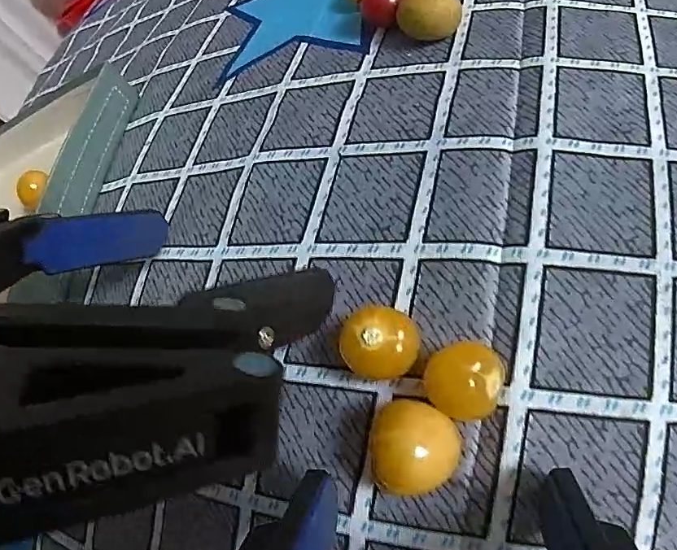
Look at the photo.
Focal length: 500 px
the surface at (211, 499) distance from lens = 15.2 cm
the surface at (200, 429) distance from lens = 7.3 cm
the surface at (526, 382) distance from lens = 12.7 cm
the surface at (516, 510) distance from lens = 11.4 cm
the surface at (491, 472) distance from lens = 12.1 cm
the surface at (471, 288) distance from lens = 14.4 cm
